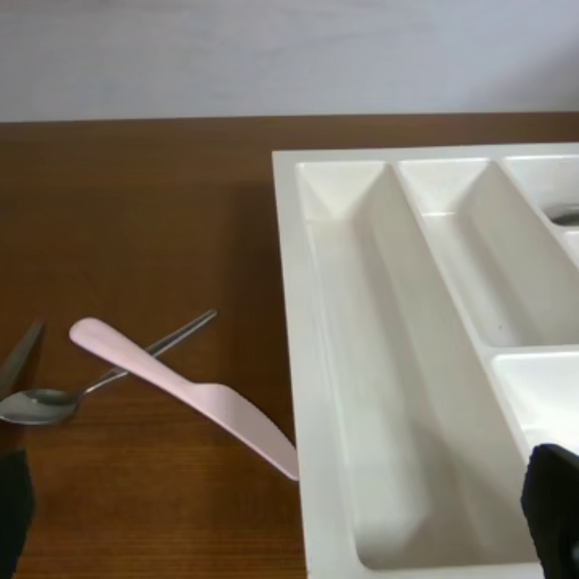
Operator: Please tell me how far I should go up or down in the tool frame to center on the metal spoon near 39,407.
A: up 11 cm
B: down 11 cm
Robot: B
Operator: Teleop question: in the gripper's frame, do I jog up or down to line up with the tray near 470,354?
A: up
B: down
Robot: B
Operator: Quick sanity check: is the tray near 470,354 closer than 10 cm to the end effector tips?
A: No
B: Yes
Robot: A
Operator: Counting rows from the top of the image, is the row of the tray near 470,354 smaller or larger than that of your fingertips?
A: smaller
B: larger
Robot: A
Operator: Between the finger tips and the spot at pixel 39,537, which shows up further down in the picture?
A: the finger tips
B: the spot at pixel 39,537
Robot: B
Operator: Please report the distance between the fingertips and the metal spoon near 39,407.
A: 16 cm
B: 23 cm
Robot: B
